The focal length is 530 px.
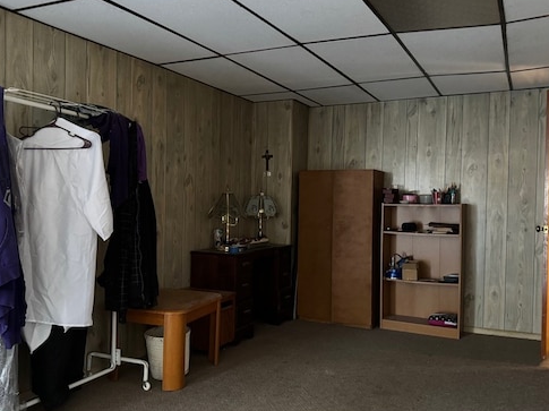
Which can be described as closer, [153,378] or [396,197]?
[153,378]

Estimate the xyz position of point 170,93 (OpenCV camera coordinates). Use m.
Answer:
(-0.86, -0.92, 4.36)

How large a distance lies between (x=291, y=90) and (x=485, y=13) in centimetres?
233

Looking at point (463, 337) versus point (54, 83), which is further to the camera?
point (463, 337)

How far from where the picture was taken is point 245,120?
220 inches

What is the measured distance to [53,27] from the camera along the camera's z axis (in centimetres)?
329

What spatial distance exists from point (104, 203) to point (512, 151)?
3.90 meters

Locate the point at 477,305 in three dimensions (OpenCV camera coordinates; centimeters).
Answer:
(197, 97, 519)

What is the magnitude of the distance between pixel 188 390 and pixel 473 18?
2.86m

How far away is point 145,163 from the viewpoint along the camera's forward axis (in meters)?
3.41

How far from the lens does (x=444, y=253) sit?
5.29 m

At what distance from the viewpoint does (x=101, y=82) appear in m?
3.67

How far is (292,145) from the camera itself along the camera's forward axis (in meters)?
5.58

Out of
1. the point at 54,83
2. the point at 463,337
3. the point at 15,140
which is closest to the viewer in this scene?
the point at 15,140

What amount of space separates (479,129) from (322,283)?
7.11ft

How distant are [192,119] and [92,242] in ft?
6.66

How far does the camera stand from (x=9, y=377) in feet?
8.66

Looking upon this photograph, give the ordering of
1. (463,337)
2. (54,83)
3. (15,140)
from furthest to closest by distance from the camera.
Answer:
1. (463,337)
2. (54,83)
3. (15,140)

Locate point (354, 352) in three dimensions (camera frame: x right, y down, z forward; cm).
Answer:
(66, 121, 439)

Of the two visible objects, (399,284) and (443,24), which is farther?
(399,284)

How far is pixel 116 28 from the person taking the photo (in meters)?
3.29

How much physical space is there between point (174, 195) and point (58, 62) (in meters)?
1.46

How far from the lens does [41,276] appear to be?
282cm
